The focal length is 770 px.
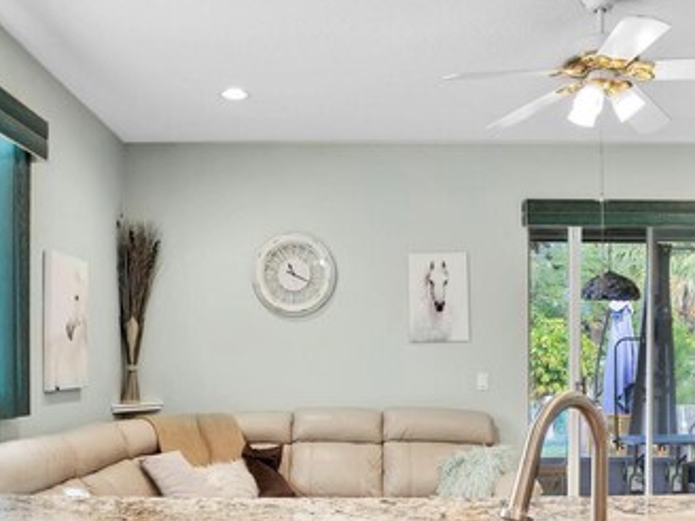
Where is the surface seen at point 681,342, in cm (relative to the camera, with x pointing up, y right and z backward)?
(-56, 223, -520)

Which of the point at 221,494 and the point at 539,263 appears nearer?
the point at 221,494

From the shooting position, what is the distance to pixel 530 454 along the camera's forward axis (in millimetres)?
1160

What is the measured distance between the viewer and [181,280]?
198 inches

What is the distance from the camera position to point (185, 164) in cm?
513

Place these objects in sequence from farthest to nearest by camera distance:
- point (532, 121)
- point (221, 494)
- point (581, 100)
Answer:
1. point (532, 121)
2. point (221, 494)
3. point (581, 100)

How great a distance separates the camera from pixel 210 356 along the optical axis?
196 inches

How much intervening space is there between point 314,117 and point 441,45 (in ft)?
3.99

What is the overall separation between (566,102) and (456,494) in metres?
2.13

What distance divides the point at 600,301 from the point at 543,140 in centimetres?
112

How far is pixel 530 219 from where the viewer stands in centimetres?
512

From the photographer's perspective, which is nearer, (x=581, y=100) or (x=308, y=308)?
(x=581, y=100)

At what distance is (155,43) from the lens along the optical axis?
3.43 meters

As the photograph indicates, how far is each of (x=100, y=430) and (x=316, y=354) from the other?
1.68m

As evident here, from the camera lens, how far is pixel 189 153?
5144 millimetres

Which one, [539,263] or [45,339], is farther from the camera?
[539,263]

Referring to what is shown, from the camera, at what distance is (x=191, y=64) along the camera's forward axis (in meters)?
3.68

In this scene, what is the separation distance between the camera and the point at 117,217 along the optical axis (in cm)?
490

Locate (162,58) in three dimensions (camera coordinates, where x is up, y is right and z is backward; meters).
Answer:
(0.89, -0.83, -3.60)

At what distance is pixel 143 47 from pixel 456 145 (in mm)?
2358

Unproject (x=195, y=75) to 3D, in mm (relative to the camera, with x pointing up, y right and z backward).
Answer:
(869, -724, -3819)

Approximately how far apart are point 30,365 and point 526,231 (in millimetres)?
3196

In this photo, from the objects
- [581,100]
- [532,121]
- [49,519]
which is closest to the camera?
[49,519]
